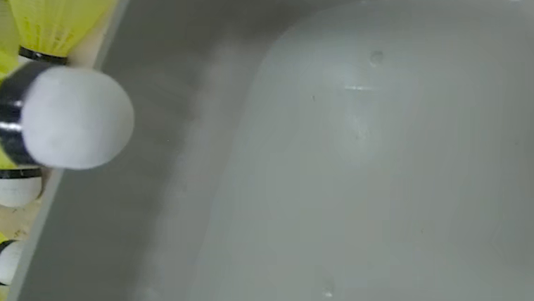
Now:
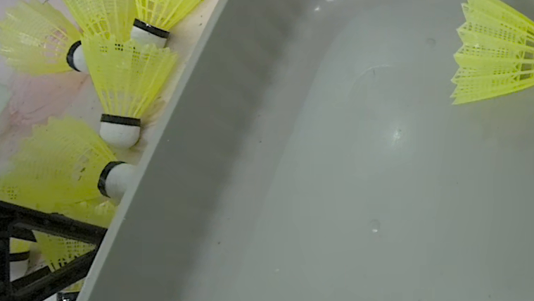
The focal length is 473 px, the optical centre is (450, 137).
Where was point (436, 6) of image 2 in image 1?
[382, 10]
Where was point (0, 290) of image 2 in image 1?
moved
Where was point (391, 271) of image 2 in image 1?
out of view
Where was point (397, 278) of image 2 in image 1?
out of view
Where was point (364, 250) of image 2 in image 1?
out of view
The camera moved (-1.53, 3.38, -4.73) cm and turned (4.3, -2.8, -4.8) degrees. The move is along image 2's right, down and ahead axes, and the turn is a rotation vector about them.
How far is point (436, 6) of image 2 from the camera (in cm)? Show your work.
Match in image 1: (382, 10)
Lens distortion: small, but non-square pixels can throw off triangulation
Estimated depth ≈ 32.6 cm
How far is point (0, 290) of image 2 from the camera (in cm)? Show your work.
Match in image 1: it moved, so can't triangulate
Estimated depth ≈ 26.4 cm
